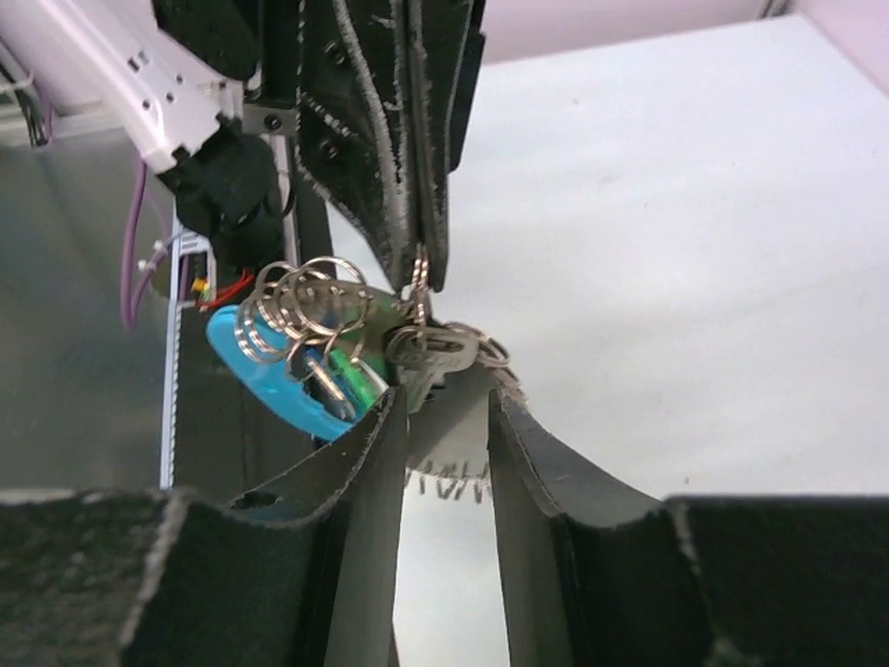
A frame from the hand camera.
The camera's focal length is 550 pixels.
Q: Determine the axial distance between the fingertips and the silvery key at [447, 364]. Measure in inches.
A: Around 0.3 in
